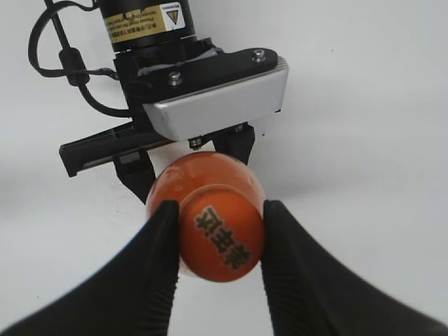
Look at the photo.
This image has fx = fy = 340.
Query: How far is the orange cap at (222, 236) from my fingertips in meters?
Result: Approximately 0.011 m.
